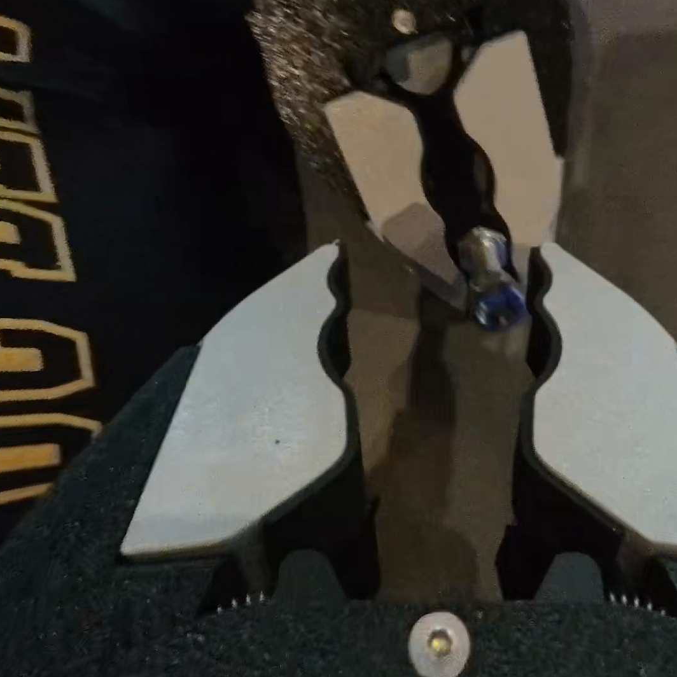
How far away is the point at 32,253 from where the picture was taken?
149mm

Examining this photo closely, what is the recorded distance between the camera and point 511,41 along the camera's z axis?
140 millimetres

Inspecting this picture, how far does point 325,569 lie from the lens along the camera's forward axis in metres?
0.061

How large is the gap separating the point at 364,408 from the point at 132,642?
0.156 metres

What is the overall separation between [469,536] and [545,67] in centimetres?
16.1

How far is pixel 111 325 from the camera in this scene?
0.159 meters

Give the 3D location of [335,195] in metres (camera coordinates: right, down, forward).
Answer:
(0.001, -0.068, 0.240)

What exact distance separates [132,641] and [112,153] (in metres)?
0.157

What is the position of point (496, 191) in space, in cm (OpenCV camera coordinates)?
(5.4, -5.0, 16.2)

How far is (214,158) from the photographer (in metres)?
0.235

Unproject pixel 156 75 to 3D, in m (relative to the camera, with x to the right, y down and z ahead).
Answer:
(-0.066, -0.100, 0.203)

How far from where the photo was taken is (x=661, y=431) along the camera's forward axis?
6.8 cm

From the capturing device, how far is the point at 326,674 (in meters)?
0.050

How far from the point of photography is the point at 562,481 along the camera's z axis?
0.065 m

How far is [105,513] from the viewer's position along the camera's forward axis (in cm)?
7.3
